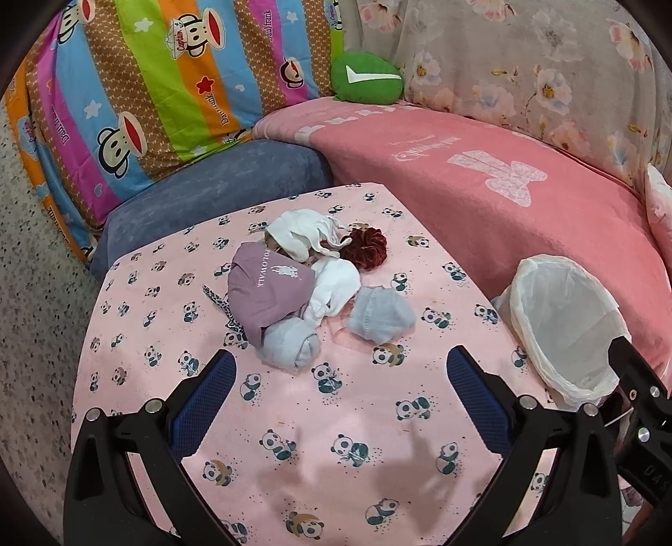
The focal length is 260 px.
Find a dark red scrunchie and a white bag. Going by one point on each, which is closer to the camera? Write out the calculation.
Dark red scrunchie: at (367, 251), depth ≈ 33.5 cm
White bag: at (551, 330), depth ≈ 37.9 cm
Compare the depths: 33.5 < 37.9
Answer: dark red scrunchie
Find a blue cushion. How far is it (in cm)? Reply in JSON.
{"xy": [253, 173], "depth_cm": 66.6}
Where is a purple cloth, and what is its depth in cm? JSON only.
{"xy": [269, 285], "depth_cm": 27.7}
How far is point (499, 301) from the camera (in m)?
0.36
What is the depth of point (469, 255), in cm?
48.7
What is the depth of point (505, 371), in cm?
23.3
